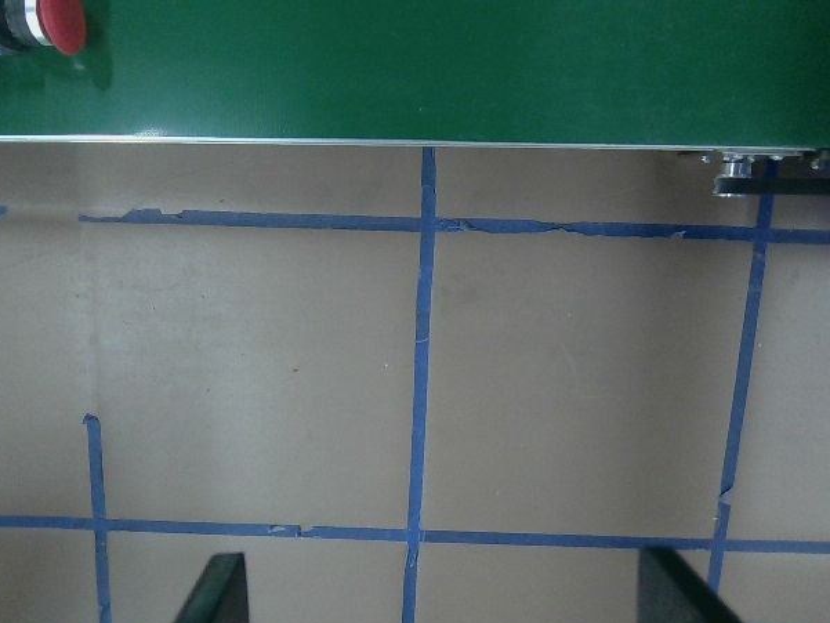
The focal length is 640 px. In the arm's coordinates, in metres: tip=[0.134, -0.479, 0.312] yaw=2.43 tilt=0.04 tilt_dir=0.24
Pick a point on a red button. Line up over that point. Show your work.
Red button: at (61, 31)
Going straight down, the gripper lands at: (418, 357)
Gap right in the image ≈ -0.198 m
Gap up in the image ≈ 0.203 m
Image right, in the arm's axes = (cos(yaw), sin(yaw)) = (cos(2.43), sin(2.43)) = (-0.757, 0.653)
Image up, in the arm's axes = (-sin(yaw), cos(yaw)) = (-0.653, -0.757)
Move = gap right × image right + gap up × image up = -0.198 × (-0.757, 0.653) + 0.203 × (-0.653, -0.757) = (0.017, -0.283) m
Target = tip + move = (0.134, -0.479) + (0.017, -0.283) = (0.151, -0.762) m
Length of the move = √(0.017² + (-0.283)²) = 0.284 m
Lined up before moving (within 0.02 m)? 0.284 ≥ 0.02, so no
